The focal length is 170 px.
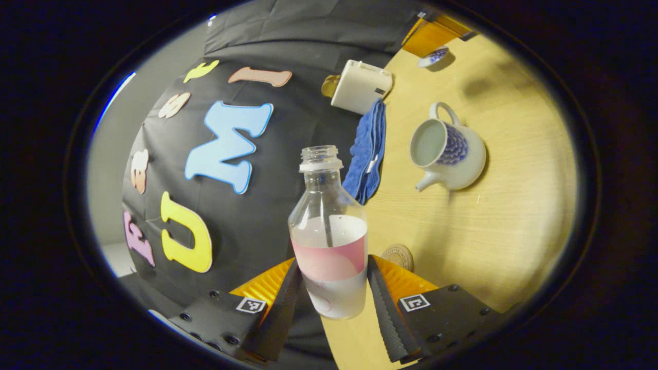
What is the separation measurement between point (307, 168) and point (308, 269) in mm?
84

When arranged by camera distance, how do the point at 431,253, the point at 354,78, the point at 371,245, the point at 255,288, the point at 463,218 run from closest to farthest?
the point at 255,288, the point at 463,218, the point at 431,253, the point at 371,245, the point at 354,78

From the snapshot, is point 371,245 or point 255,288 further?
point 371,245

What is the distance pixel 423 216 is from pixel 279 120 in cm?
58.2

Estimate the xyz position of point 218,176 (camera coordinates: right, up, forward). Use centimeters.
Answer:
(-40.5, 4.3, 50.3)

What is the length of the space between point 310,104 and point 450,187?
0.613m

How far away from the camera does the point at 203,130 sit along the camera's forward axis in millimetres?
496

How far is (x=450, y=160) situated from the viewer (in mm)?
126

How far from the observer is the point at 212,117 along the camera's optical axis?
1.655 ft

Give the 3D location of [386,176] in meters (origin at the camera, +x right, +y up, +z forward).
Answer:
(0.139, 0.028, 0.379)

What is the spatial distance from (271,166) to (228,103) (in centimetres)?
40.1

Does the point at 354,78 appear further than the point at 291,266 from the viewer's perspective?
Yes

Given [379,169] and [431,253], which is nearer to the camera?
[431,253]

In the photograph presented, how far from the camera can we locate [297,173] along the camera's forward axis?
1.829 ft

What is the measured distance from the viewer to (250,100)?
0.541 metres

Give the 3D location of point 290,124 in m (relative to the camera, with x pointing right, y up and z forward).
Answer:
(-0.143, 0.268, 0.564)

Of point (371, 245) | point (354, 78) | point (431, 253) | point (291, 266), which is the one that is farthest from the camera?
point (354, 78)

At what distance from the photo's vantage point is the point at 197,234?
0.466 meters

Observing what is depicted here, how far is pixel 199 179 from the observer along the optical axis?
0.492 meters

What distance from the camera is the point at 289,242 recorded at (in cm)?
53.3

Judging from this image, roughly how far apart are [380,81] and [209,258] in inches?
37.66

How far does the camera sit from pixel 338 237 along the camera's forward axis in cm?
10.2

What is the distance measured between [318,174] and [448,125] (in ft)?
0.474
